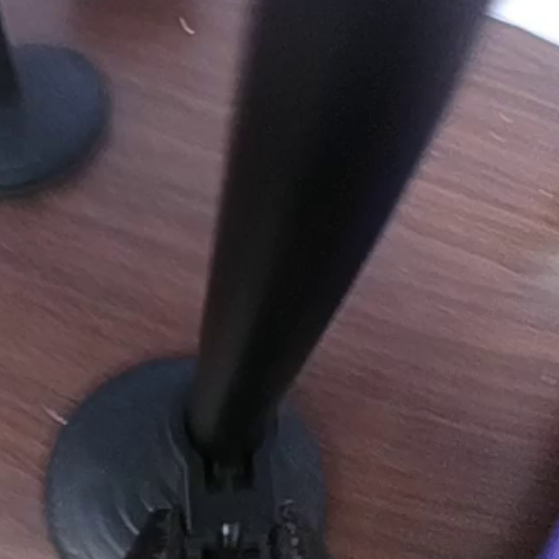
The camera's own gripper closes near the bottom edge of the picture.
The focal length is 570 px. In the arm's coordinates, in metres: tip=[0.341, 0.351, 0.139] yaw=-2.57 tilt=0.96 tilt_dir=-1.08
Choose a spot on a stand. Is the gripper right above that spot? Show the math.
Stand: pixel (19, 118)
Going straight down, the gripper lands at: (193, 534)
Gap right in the image: about -0.092 m
Gap up in the image: about 0.191 m
Image right, in the arm's axes = (cos(yaw), sin(yaw)) = (cos(-2.57), sin(-2.57)) = (-0.841, -0.541)
Image up, in the arm's axes = (-sin(yaw), cos(yaw)) = (0.541, -0.841)
Move = gap right * image right + gap up * image up = -0.092 * (-0.841, -0.541) + 0.191 * (0.541, -0.841) = (0.181, -0.111) m
New position = tip + move = (0.341, 0.351) + (0.181, -0.111) = (0.522, 0.240) m
Distance to move = sqrt(0.181^2 + (-0.111)^2) = 0.212 m
Lined up (within 0.02 m)? 0.212 >= 0.02, so no
